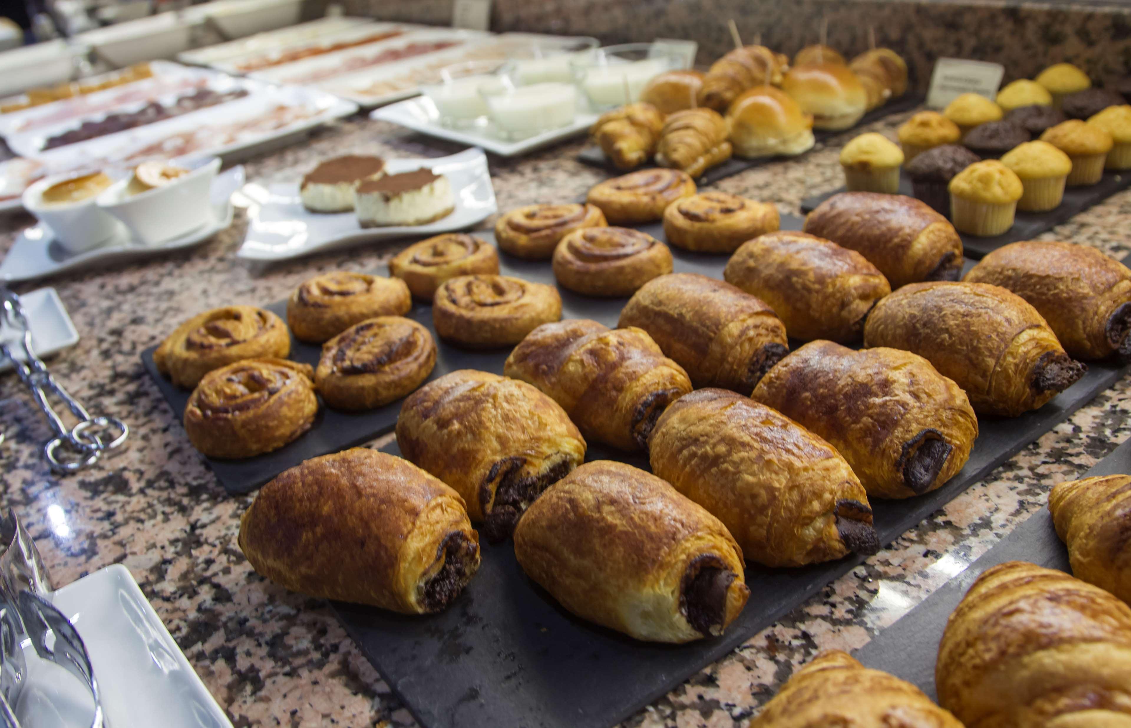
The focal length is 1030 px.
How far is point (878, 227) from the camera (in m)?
0.571
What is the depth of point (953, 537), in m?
0.418
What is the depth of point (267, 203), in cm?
80.1
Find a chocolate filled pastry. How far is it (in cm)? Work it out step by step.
Location: (362, 533)
Edge pixels: (244, 515), (477, 551)
Span in pixels = sqrt((477 - 244)^2 + (551 - 515)^2) = 236 px
Actual span: about 9.4 cm
Depth = focal length * actual span / span in pixels = 1030 * 9.4 / 236 = 41.0 cm
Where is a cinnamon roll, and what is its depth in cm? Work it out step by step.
Location: (219, 342)
Edge pixels: (154, 361), (285, 325)
Span in pixels = sqrt((285 - 154)^2 + (361 - 325)^2) = 136 px
Actual span: about 7.7 cm
Depth = focal length * actual span / span in pixels = 1030 * 7.7 / 136 = 58.3 cm
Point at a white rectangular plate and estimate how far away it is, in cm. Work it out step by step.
Location: (343, 229)
Edge pixels: (248, 233), (492, 188)
Span in pixels = sqrt((492 - 248)^2 + (233 - 188)^2) = 248 px
Actual span: about 18.5 cm
Depth = focal length * actual span / span in pixels = 1030 * 18.5 / 248 = 76.8 cm
